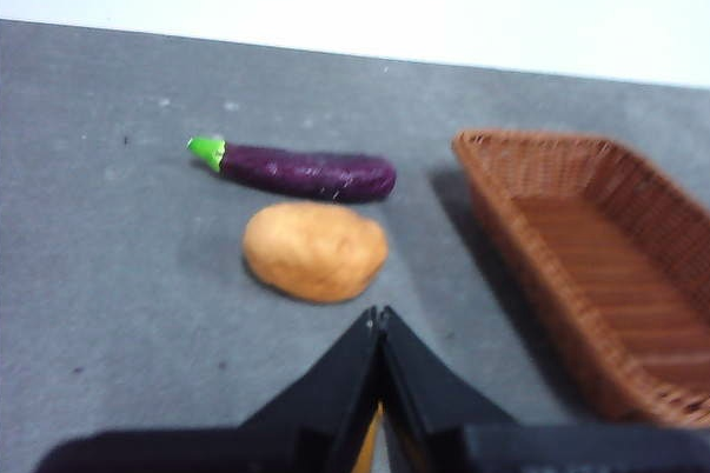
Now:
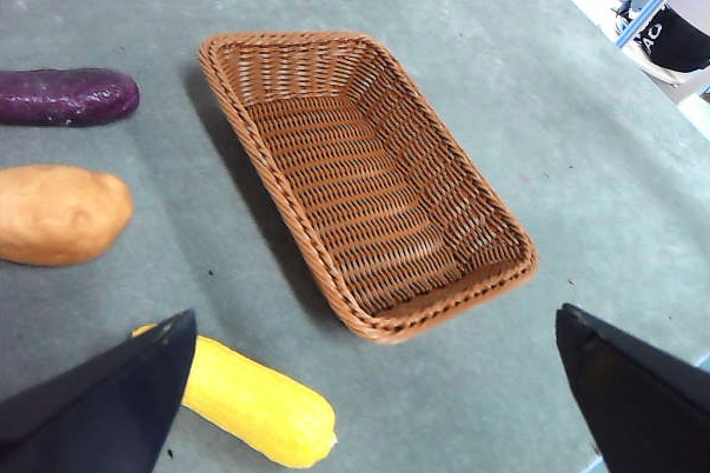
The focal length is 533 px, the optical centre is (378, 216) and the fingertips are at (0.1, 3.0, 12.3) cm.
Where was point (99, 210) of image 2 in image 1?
[361, 243]
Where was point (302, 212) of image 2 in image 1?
[560, 265]
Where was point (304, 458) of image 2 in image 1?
out of view
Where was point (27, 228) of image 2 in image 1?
[301, 246]
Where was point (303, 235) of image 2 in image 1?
[562, 291]
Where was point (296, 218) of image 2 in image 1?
[552, 273]
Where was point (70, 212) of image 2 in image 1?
[338, 238]
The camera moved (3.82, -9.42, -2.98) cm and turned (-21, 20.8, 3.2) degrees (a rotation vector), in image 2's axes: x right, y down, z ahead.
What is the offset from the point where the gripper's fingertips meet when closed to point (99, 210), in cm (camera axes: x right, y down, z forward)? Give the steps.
Same point in image 1: (361, 243)
Lens distortion: small
Corrected for the turn = (361, 243) rotated by (21, -20.8, -3.2) degrees = (143, 40)
Disparity in y = 40 - 210 = -170 px
Pixels from centre = 40 - 216 = -176 px
Depth = (focal length · move down - pixels from centre · move ahead) / disparity = (533 · (-9.42) - (-176) · (-2.98)) / (-170) = (-5020.86 - 524.48) / (-170) = -5545.34 / (-170) = 32.6 cm
Right of the camera ≈ -16.9 cm
Down from the camera ≈ -0.4 cm
Offset = (right, down, depth) - fingertips = (-16.9, -0.4, 32.6) - (0.1, 3.0, 12.3) = (-17.0, -3.4, 20.3) cm
Is that point where the fingertips would close? no
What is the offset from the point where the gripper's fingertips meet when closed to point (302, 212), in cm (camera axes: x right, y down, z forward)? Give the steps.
Same point in image 1: (560, 265)
Lens distortion: small
Corrected for the turn = (560, 265) rotated by (21, -20.8, -3.2) degrees = (358, 62)
Disparity in y = 62 - 212 = -150 px
Pixels from centre = 62 - 216 = -154 px
Depth = (focal length · move down - pixels from centre · move ahead) / disparity = (533 · (-9.42) - (-154) · (-2.98)) / (-150) = (-5020.86 - 458.92) / (-150) = -5479.78 / (-150) = 36.5 cm
Right of the camera = (x - centre x) · depth / focal length = (302 - 378) · 36.5 / 533 = -5.2 cm
Down from the camera = (y - centre y) · depth / focal length = (212 - 216) · 36.5 / 533 = -0.3 cm
Offset = (right, down, depth) - fingertips = (-5.2, -0.3, 36.5) - (0.1, 3.0, 12.3) = (-5.3, -3.3, 24.2) cm
Is that point where the fingertips would close? no
